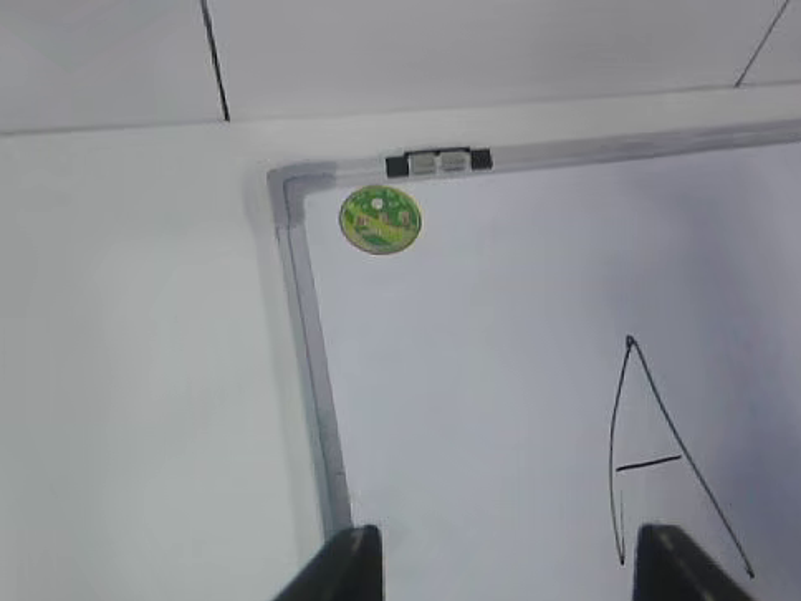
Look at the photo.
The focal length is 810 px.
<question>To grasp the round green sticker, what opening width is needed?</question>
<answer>5.5 cm.</answer>
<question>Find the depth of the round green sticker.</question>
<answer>56.0 cm.</answer>
